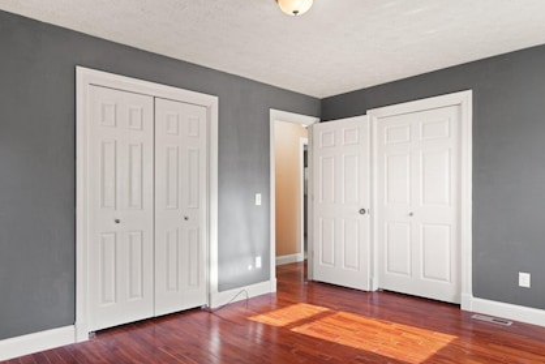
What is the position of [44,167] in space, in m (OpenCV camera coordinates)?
(-1.78, -0.11, 2.87)

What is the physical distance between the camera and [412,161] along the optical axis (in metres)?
4.61

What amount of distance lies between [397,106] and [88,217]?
3.59 m

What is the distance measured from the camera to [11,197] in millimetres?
2679

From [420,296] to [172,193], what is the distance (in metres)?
3.03

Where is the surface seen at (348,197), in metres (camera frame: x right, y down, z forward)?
(0.95, 0.21, 4.99)

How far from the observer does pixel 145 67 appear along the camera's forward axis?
3558 mm

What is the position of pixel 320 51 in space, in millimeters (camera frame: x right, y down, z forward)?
(431, -1220, 3764)

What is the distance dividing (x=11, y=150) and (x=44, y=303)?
3.89 ft

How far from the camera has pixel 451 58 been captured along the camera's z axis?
13.4ft

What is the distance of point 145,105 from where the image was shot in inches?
139

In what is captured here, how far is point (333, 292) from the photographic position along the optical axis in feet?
15.4

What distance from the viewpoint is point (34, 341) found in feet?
8.90

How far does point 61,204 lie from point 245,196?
2018mm

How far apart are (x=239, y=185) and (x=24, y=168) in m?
2.19

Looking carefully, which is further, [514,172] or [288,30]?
[514,172]

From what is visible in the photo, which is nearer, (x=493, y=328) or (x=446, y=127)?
(x=493, y=328)

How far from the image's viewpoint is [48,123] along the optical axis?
291cm

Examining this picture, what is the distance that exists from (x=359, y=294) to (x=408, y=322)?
1.05m

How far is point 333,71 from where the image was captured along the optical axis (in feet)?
14.2
